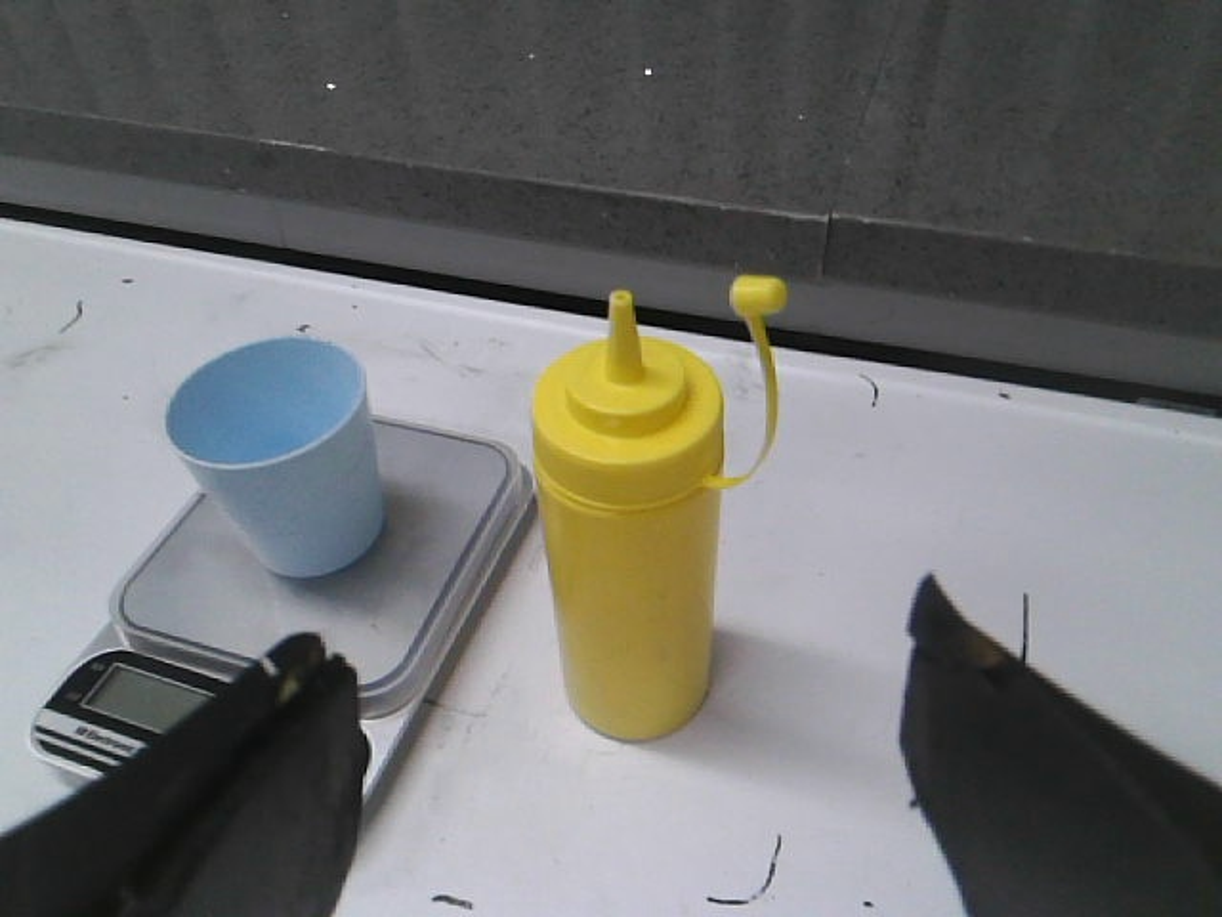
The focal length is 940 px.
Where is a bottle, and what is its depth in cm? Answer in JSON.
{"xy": [631, 428], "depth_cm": 27.9}
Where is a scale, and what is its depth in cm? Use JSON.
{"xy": [197, 610], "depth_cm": 39.8}
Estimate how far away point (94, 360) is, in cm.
58.4
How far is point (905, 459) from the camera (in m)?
0.494
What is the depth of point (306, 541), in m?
0.382
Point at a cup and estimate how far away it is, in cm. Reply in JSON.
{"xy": [270, 425], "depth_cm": 39.9}
